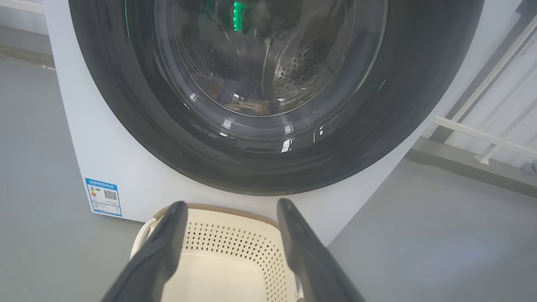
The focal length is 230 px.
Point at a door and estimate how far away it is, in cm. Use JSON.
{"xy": [124, 119], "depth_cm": 35.1}
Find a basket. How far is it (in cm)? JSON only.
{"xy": [238, 241], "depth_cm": 53.7}
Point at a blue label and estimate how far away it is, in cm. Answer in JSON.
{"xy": [103, 196], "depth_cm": 50.9}
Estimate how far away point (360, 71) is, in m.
0.317
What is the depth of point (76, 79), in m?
0.346
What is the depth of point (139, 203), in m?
0.513
